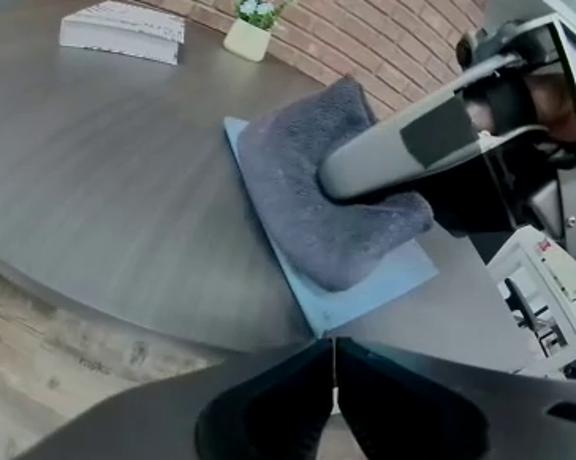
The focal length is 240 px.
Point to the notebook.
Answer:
[358, 288]

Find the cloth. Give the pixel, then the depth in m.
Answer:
(317, 190), 0.116 m

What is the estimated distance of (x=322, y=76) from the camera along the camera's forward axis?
68.1 cm

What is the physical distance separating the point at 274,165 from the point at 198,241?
6.0 cm

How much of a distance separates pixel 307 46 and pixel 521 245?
1.281 meters

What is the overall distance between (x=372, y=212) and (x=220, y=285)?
8.4 centimetres

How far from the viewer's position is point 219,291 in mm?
119

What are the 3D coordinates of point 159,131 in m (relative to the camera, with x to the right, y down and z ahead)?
(-0.108, -0.079, 0.182)

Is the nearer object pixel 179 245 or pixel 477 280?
pixel 179 245

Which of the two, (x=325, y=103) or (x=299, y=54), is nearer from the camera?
(x=325, y=103)

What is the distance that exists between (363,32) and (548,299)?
1.556 meters

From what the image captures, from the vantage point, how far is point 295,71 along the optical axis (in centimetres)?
63.1

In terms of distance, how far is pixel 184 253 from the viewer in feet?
0.410

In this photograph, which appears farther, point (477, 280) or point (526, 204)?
point (477, 280)

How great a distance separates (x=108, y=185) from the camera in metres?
0.129

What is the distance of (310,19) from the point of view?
22.34 inches

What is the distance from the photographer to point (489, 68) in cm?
6.0

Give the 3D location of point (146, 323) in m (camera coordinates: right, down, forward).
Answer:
(-0.061, 0.039, 0.094)

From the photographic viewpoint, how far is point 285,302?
0.428 ft
